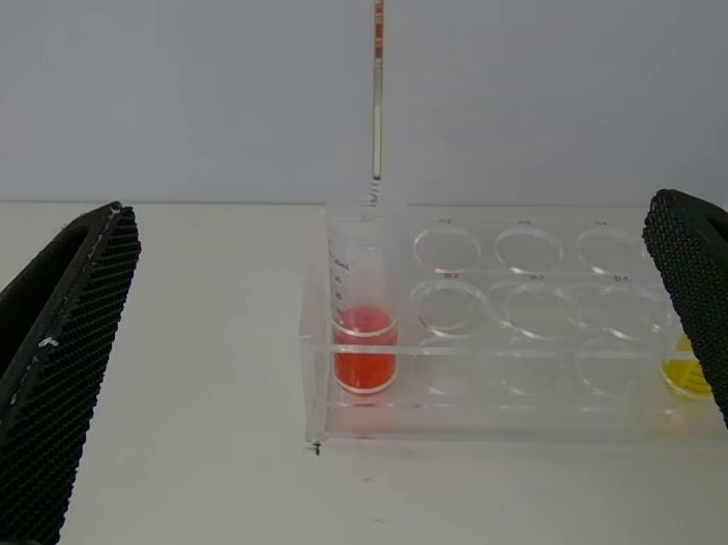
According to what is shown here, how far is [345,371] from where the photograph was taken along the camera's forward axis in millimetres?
293

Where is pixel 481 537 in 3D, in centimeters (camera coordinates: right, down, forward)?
(4.8, 11.0, 28.5)

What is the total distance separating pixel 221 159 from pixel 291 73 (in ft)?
0.25

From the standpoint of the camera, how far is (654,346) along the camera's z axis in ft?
1.00

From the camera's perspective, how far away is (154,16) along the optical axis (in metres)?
0.35

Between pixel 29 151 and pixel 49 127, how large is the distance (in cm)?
2.6

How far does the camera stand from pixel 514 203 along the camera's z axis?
0.44 meters

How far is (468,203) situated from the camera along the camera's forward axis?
1.444ft

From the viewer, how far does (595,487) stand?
0.30 metres

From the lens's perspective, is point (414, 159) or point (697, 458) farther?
point (414, 159)

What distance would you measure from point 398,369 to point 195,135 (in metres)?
0.20

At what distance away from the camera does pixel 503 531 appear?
0.29 m

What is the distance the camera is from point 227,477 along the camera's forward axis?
0.996 ft

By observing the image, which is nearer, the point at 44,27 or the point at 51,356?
the point at 51,356

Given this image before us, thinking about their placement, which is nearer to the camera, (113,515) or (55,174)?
(113,515)

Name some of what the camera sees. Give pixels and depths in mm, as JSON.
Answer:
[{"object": "yellow-pigment tube", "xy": [682, 373], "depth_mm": 296}, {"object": "red-pigment tube", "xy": [364, 321], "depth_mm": 292}]

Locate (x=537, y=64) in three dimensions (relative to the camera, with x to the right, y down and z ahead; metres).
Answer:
(0.095, -0.115, 0.369)

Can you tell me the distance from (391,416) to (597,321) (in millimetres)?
107
